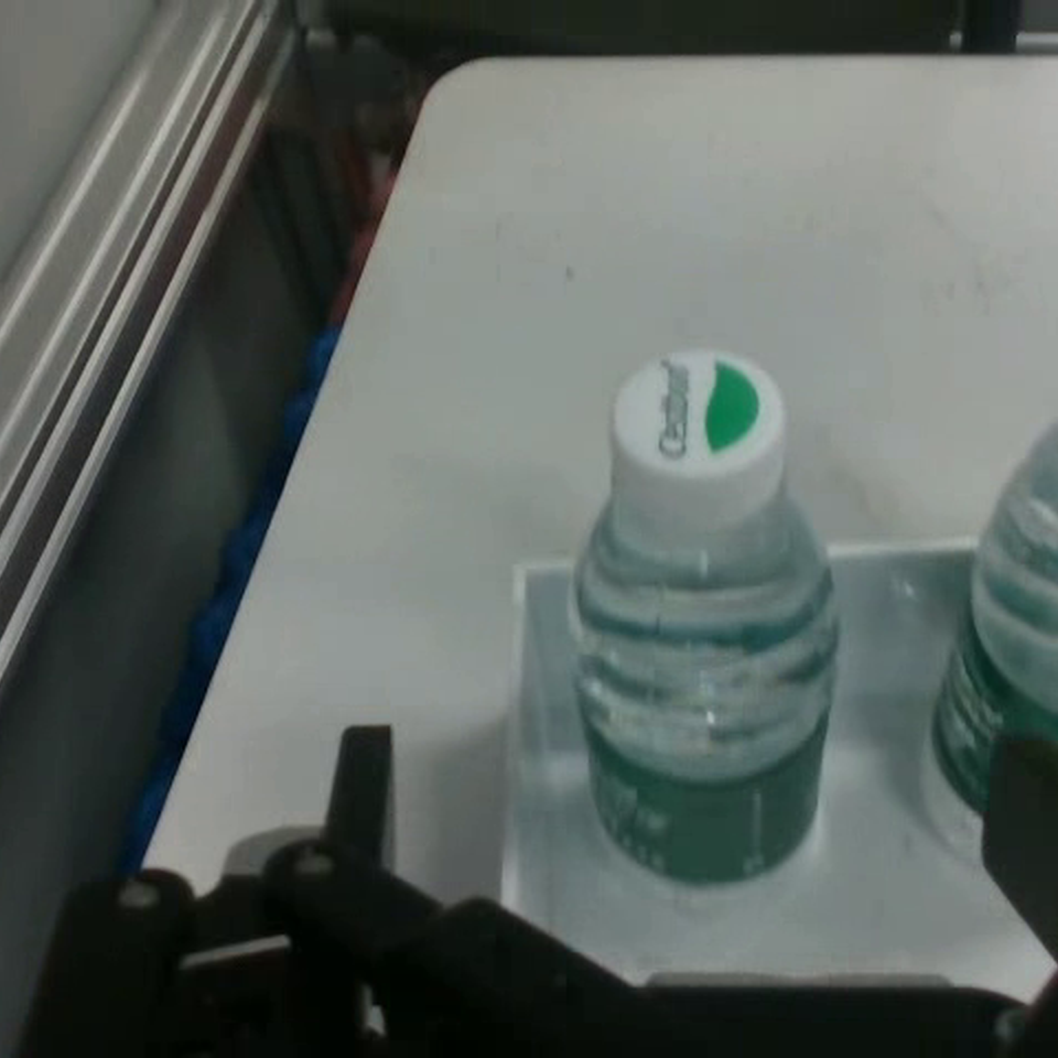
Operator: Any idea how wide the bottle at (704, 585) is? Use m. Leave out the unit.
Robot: 0.059
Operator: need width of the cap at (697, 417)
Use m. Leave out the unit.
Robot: 0.033
